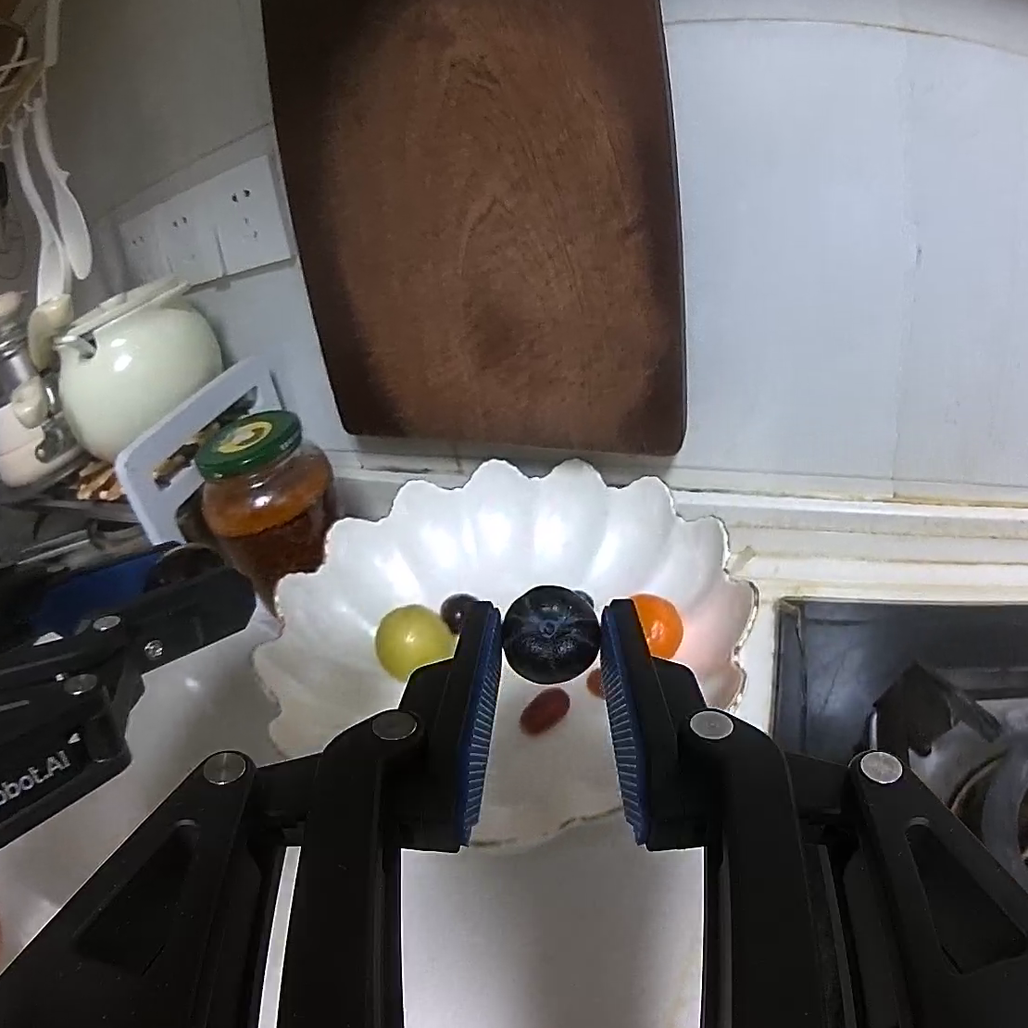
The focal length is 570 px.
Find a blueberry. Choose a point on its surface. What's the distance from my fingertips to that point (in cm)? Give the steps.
Where the fingertips would meet: pixel (553, 619), depth ≈ 12.9 cm
Blueberry: pixel (549, 634), depth ≈ 11.9 cm
Forward = object depth − fingertip depth = 11.9 − 12.9 = -1.0 cm
Right of the fingertips ≈ -0.1 cm
Down from the fingertips ≈ 0.0 cm
Straight-line distance = √(forward² + right² + down²) = √((-1.0)² + (-0.1)² + 0.0²) = 1.0 cm
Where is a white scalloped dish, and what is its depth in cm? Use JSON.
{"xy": [507, 534], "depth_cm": 41.3}
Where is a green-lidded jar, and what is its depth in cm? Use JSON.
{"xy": [266, 492], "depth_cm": 34.2}
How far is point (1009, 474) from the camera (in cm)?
31.2
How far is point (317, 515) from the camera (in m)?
0.365
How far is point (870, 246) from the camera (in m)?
0.277
